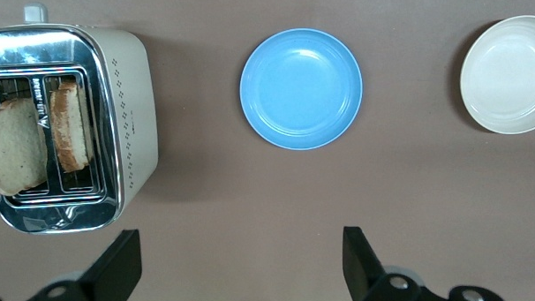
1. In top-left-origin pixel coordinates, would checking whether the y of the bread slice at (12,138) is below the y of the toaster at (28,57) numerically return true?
No.
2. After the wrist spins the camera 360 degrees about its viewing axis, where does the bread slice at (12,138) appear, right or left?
Left.
